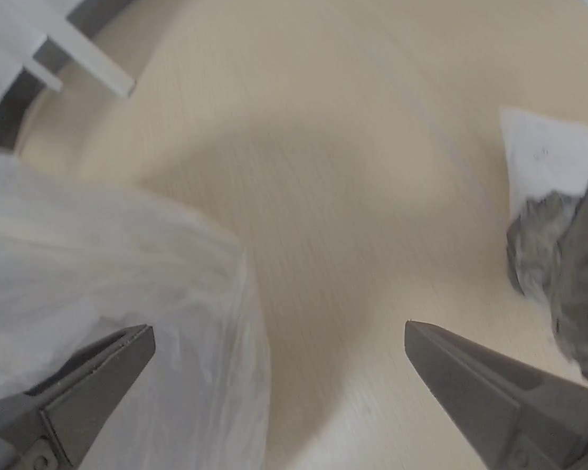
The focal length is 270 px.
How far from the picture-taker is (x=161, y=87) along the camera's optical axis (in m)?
0.300

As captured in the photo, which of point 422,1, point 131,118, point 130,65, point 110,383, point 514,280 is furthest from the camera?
point 130,65

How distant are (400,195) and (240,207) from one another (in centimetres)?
12.3

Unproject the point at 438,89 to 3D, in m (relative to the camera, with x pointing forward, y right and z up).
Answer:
(0.182, 0.116, 0.110)

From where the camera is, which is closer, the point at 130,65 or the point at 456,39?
the point at 456,39

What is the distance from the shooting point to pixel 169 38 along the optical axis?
0.331 meters

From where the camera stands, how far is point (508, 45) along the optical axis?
16.6 cm

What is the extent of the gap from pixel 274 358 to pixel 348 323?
0.185 feet

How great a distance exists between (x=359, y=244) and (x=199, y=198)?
0.143m

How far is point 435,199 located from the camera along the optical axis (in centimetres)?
17.0

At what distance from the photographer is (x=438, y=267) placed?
16.1 centimetres

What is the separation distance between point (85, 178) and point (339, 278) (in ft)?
1.186

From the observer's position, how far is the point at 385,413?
0.153m

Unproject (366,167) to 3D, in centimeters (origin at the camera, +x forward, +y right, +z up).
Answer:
(19.0, 5.3, 4.7)

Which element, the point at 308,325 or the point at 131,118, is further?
the point at 131,118

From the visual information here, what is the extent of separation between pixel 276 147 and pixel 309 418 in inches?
7.98

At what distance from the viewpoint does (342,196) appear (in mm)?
191

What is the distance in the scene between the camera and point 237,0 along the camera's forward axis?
0.979 ft

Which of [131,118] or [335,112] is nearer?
[335,112]

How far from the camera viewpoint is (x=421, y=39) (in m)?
0.194

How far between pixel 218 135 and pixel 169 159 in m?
0.063

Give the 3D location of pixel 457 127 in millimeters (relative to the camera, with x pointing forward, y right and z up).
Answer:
(173, 120, 74)

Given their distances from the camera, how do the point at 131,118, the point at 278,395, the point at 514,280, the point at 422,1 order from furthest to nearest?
the point at 131,118
the point at 422,1
the point at 278,395
the point at 514,280
